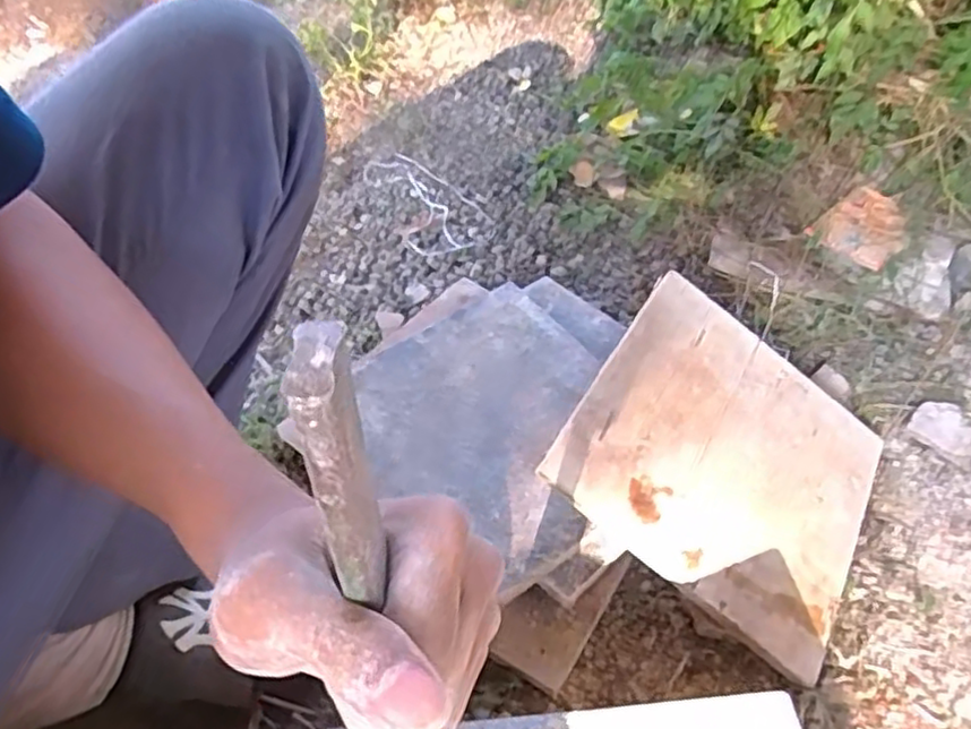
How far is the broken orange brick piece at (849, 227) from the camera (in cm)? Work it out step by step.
Edges: (835, 253), (894, 199)
True span ≈ 8.8 cm
Span in the image = sqrt((894 - 835)^2 + (253 - 199)^2) = 80 px
Focal length ≈ 760 px
Distance = focal length * true span / span in the image = 760 * 8.8 / 80 = 83.6 cm
